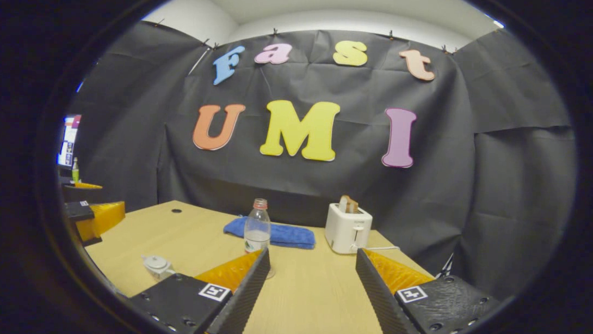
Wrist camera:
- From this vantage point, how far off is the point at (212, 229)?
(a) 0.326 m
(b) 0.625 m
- b
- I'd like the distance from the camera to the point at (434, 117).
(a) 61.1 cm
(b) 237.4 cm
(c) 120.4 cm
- a
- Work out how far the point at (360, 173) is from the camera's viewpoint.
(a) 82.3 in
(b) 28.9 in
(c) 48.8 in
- b
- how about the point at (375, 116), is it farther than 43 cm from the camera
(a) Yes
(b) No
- a
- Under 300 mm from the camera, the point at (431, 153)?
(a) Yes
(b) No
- b
